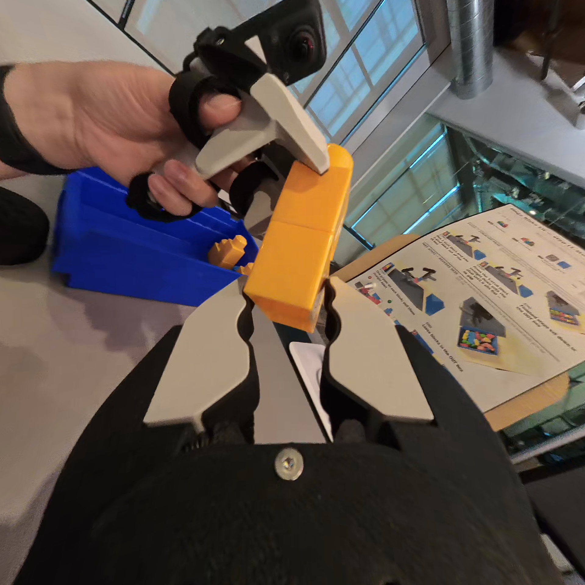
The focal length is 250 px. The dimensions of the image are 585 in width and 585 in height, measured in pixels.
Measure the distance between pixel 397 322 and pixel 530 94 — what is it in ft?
11.140

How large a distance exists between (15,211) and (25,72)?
0.725 feet

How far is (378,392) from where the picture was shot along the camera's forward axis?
68 mm

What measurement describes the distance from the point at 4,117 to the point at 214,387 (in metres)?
0.222

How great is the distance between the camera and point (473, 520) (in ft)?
0.140

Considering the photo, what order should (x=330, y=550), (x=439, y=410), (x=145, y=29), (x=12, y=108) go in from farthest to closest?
(x=145, y=29)
(x=12, y=108)
(x=439, y=410)
(x=330, y=550)

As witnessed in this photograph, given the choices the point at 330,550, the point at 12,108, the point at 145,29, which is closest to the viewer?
the point at 330,550

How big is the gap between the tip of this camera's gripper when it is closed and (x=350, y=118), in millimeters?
3689

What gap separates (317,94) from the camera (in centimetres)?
270.5

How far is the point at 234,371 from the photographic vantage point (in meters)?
0.075

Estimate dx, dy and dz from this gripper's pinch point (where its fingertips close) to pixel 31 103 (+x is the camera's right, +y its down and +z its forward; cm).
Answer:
(-16.2, -11.1, 0.8)

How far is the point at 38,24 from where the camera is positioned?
63.67 inches

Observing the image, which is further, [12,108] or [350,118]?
[350,118]

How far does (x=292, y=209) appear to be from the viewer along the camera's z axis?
4.58 inches

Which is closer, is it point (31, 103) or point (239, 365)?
point (239, 365)

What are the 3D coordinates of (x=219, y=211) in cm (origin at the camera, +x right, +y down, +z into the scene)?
(-15.4, -17.2, 52.0)

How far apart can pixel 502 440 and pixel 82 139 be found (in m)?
6.326

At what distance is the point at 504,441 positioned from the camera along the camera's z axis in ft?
14.177

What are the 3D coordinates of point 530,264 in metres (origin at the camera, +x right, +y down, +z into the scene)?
(0.402, -0.047, 0.414)

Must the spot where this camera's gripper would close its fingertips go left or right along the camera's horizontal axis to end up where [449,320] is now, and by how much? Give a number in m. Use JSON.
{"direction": "right", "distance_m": 0.255}

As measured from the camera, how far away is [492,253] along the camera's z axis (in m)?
0.434

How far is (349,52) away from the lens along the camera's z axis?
8.334 ft

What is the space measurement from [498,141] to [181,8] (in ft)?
9.843

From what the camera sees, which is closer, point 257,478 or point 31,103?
point 257,478

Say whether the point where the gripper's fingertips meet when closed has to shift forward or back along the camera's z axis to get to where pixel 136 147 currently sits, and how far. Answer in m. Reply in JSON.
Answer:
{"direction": "forward", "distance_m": 0.029}

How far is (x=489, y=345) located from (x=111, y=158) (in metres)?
0.490

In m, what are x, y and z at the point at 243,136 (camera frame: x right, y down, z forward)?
(-0.024, -0.078, 0.123)
